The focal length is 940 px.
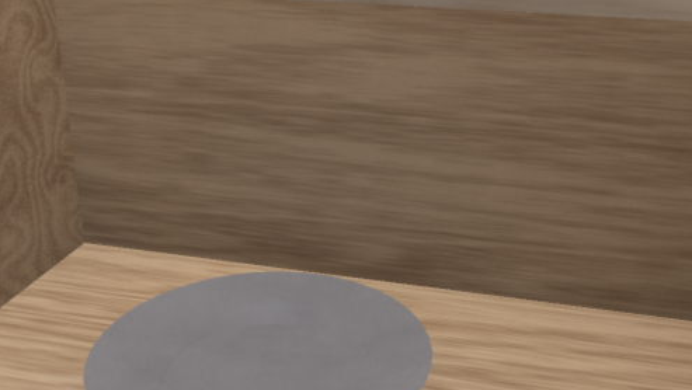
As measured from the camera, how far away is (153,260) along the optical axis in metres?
0.750

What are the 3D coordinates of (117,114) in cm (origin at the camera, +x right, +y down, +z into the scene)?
(-17.5, -6.2, 72.5)

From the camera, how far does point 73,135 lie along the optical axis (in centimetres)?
74.4

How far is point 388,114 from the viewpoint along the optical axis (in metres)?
0.659

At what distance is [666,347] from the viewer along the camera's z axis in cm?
62.0

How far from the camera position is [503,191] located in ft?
2.151

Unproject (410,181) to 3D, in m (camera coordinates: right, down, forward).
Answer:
(0.046, -0.010, 0.674)

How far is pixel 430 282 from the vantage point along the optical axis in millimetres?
700

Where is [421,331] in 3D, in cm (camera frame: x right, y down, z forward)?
(4.9, 8.7, 60.3)

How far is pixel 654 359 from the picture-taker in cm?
60.7

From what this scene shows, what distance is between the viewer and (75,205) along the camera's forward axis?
762 mm

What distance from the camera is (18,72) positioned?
674mm
